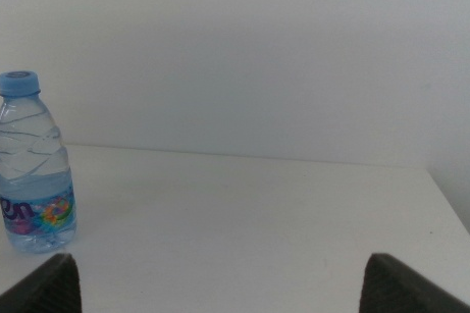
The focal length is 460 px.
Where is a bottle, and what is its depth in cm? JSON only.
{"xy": [32, 171], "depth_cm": 40.2}
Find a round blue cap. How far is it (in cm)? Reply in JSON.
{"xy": [16, 82], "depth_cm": 38.1}
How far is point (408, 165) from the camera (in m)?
0.630
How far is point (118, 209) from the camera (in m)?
0.518
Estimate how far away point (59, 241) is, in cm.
44.1
